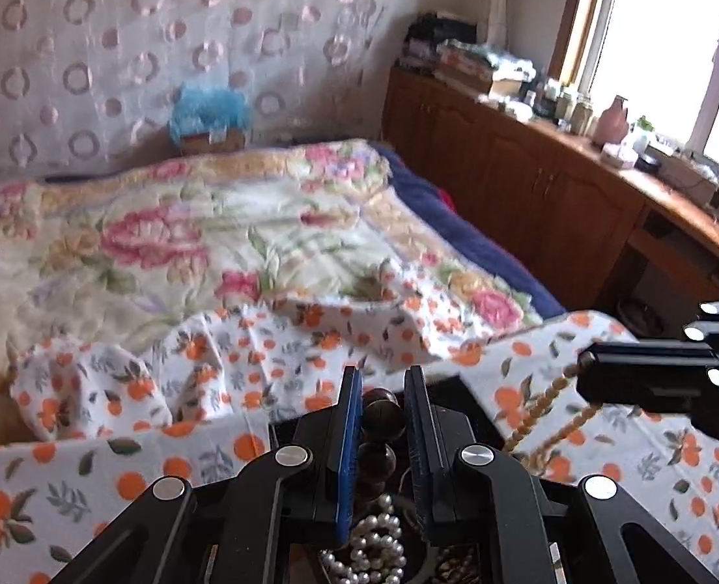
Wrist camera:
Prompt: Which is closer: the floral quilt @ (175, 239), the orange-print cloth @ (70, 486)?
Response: the orange-print cloth

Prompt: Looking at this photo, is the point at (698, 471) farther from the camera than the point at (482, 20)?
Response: no

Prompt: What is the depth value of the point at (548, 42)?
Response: roughly 151.1 centimetres

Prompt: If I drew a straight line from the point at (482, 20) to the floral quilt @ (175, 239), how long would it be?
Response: roughly 183.5 centimetres

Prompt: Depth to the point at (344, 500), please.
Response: roughly 7.3 centimetres

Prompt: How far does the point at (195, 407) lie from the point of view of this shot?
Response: roughly 54.5 centimetres

